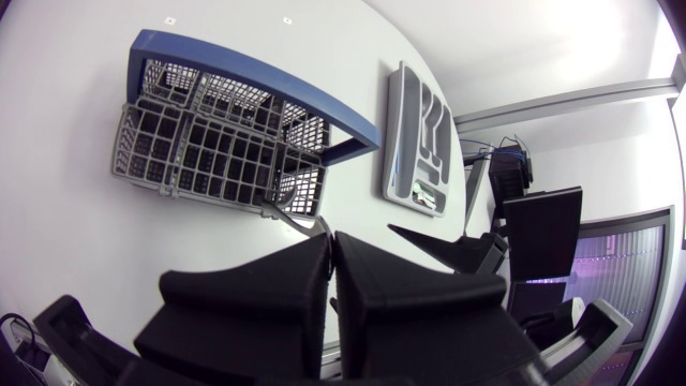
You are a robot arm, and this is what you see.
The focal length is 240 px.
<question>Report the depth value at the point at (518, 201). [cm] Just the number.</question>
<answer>92.1</answer>
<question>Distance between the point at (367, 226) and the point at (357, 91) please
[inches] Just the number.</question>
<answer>11.5</answer>
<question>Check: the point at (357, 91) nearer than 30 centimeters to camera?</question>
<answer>no</answer>
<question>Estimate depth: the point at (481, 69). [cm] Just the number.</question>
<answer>82.7</answer>
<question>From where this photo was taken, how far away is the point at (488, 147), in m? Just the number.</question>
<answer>1.270</answer>
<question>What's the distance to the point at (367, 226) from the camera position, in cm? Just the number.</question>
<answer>48.3</answer>
